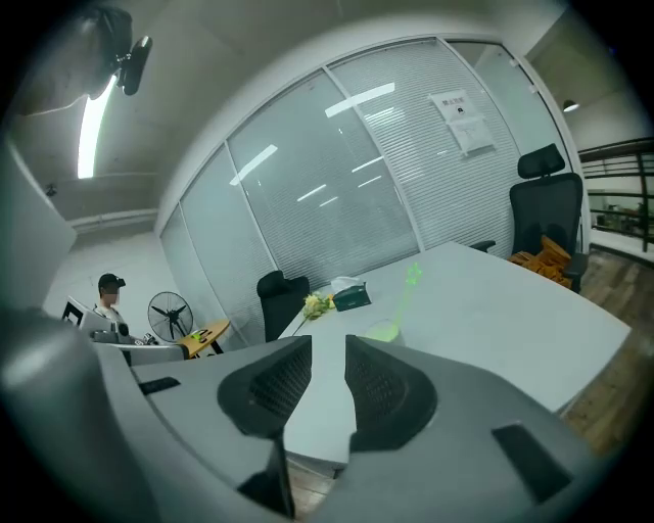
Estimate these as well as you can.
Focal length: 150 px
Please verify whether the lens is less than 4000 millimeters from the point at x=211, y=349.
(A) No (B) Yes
(B)
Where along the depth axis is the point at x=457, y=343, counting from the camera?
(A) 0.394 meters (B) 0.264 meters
(B)
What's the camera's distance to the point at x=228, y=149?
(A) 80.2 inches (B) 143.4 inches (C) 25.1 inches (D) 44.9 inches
(D)
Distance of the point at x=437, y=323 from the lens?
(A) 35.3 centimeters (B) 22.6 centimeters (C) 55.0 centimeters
(A)
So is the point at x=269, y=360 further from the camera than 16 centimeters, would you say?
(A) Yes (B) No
(B)
